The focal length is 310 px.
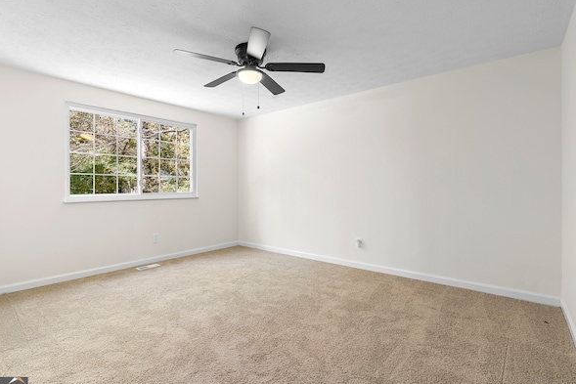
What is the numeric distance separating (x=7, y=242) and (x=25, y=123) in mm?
1277

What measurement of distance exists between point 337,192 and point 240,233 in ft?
7.18

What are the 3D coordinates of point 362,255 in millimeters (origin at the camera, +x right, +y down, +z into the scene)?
(990, 848, 4158)

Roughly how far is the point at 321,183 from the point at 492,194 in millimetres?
2101

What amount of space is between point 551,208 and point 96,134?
5.11m

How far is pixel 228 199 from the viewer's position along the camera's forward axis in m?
5.53

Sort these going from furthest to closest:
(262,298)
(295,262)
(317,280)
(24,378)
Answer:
(295,262), (317,280), (262,298), (24,378)

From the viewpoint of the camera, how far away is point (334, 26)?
8.00 feet

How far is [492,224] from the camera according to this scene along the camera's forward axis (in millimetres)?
3216

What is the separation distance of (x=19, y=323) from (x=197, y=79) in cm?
284

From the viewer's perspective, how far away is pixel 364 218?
413 centimetres

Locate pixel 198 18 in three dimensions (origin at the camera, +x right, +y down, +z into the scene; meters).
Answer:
(-0.68, -1.32, 2.30)

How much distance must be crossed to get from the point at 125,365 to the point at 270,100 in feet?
11.6

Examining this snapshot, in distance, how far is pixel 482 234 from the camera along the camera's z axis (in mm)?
3270

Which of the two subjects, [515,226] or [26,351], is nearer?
[26,351]

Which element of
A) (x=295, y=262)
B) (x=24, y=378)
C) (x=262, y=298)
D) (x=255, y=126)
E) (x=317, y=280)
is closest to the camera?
(x=24, y=378)

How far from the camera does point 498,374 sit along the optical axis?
1895mm

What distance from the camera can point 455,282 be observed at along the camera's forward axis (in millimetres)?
3437

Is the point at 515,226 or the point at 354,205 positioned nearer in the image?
the point at 515,226

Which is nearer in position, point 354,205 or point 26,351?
point 26,351

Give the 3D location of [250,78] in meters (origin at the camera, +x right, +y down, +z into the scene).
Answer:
(-0.32, -0.97, 2.61)

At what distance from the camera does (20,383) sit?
1.67 m

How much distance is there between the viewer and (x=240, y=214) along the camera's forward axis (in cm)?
567
